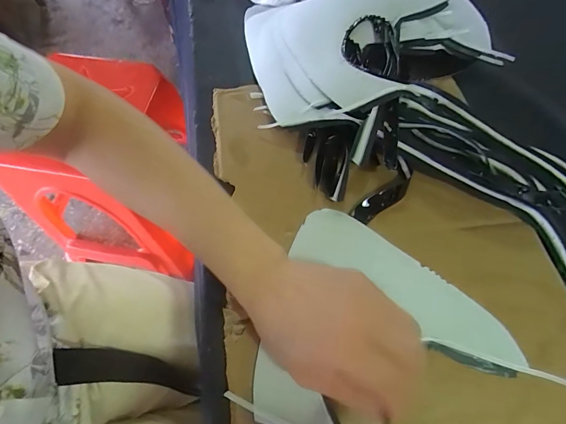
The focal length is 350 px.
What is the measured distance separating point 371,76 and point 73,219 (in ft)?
3.518

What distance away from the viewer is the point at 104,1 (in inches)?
59.97

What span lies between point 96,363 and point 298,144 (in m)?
0.294

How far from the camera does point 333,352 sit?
215 mm

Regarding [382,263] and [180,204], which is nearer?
[180,204]

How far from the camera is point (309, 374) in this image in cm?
23.0

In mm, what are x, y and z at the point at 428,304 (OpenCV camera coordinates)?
(118, 74, 297)

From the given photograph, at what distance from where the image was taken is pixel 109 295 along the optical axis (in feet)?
1.329

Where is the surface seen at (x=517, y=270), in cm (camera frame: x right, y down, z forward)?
(20.3, 4.9, 31.5)

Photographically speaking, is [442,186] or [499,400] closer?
[499,400]

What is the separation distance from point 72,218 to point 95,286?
0.832 m

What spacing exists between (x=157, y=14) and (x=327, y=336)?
1647 millimetres

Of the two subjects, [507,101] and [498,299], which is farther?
[507,101]

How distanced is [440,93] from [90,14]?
69.59 inches

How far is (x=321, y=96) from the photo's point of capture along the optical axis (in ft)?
1.154

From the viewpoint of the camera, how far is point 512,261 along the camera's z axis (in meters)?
0.320

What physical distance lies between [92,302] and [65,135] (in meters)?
0.205

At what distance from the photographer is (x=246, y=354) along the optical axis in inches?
11.03

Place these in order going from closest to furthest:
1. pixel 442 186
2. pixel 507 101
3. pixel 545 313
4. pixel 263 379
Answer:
pixel 263 379 < pixel 545 313 < pixel 442 186 < pixel 507 101

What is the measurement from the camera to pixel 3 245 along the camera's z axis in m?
0.251

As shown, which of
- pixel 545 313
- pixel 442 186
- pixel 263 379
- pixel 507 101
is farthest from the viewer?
pixel 507 101

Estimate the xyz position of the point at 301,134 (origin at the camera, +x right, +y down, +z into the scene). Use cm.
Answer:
(1.9, -8.1, 36.1)

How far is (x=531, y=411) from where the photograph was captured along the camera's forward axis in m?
0.271
